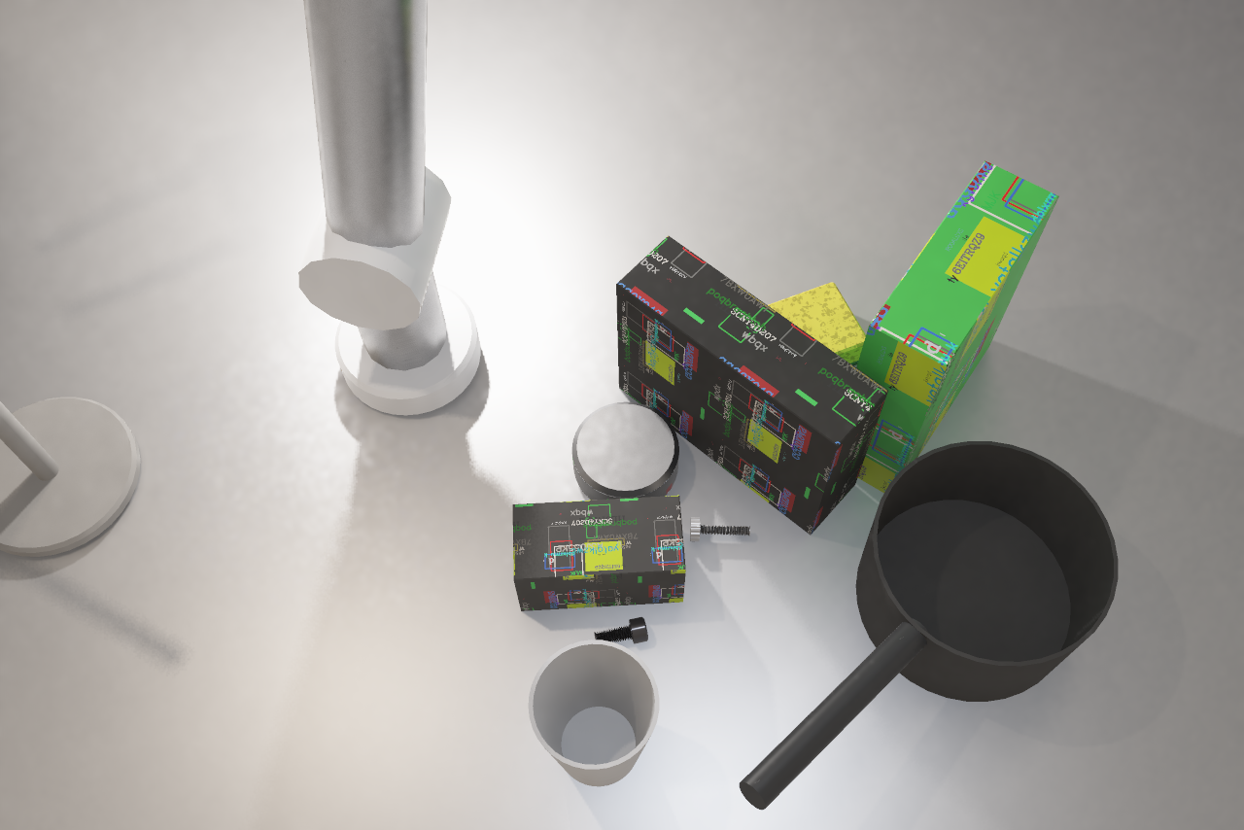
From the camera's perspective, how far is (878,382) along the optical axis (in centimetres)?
88.7

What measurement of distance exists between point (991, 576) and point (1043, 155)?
433 millimetres

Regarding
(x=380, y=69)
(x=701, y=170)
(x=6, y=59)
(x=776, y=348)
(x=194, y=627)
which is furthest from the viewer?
(x=6, y=59)

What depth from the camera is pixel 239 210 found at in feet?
3.77

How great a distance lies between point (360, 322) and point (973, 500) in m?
0.50

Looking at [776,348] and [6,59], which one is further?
[6,59]

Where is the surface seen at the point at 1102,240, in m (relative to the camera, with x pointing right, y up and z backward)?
(0.430, 0.156, -1.122)

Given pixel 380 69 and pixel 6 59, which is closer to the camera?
pixel 380 69

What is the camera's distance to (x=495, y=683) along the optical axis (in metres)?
0.93

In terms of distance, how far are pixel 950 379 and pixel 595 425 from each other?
0.28 meters

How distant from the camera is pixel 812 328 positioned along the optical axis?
1041mm

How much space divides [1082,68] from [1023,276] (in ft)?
0.86

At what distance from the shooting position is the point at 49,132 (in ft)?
3.92

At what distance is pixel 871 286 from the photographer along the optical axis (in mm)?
1101

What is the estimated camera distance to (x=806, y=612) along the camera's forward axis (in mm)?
958

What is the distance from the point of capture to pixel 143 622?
3.151 ft

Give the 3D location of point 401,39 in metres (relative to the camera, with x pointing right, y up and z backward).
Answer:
(-0.124, 0.212, -0.708)
